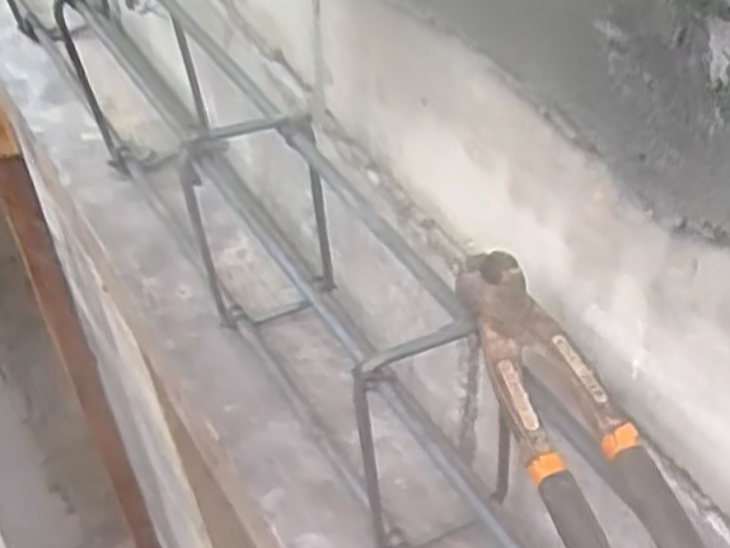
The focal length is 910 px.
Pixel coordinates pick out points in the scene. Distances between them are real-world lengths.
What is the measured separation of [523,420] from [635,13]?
0.457ft

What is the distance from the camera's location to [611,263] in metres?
0.344

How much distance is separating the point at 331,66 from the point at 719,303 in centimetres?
28.5

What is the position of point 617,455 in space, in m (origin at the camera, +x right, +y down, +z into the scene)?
(0.089, 0.064, 0.307)

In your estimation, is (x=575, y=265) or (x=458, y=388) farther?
(x=458, y=388)

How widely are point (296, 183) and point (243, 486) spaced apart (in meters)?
0.226

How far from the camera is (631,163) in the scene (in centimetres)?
31.1

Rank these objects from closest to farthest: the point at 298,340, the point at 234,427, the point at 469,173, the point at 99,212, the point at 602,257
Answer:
the point at 602,257 < the point at 469,173 < the point at 234,427 < the point at 298,340 < the point at 99,212

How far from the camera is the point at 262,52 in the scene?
0.609 meters

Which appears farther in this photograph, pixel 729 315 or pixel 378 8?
pixel 378 8

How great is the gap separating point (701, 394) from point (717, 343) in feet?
0.076

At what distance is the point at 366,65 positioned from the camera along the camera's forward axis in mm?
480

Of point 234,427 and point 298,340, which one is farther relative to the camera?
point 298,340

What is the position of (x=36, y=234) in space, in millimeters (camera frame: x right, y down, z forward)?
(-638, -65, 1931)

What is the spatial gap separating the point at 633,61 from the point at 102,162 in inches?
20.41

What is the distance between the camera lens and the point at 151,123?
2.463 ft

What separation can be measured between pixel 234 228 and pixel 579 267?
0.362 m

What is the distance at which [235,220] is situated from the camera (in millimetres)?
673

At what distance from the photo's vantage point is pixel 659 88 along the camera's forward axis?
0.280 meters

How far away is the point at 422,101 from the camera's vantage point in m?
0.441

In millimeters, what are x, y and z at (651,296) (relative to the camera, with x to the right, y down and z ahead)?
(105, 8, 326)

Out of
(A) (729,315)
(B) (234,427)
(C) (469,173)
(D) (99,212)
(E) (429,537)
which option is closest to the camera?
(A) (729,315)

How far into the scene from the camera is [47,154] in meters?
0.750
